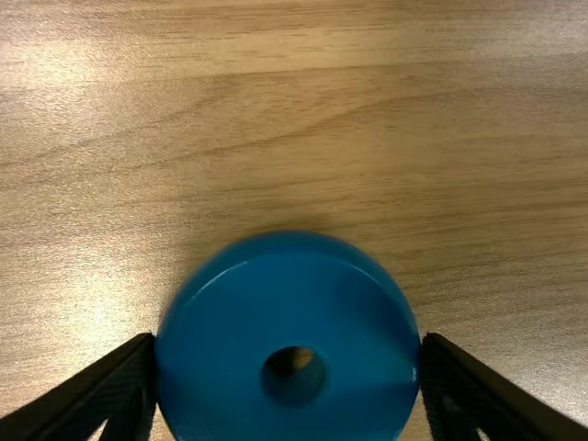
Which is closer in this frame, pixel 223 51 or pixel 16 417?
pixel 16 417

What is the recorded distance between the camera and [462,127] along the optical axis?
0.332ft

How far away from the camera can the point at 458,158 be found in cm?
10.2

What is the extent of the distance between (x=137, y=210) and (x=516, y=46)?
0.116 metres

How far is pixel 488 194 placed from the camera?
0.104 m

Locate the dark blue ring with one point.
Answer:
[231,308]

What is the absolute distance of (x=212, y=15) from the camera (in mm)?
93

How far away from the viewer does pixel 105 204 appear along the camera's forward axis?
0.315 feet

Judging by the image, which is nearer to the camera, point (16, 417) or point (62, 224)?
point (16, 417)

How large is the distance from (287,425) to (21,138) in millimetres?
100

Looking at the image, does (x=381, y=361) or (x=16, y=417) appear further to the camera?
(x=381, y=361)

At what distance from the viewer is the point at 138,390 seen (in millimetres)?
70

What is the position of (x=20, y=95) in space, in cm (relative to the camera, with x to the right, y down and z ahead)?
(-6.9, -3.3, 9.1)

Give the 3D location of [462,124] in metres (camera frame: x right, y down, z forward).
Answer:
(0.050, -0.028, 0.101)

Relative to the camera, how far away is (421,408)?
0.081m

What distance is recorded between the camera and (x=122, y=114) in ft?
0.308
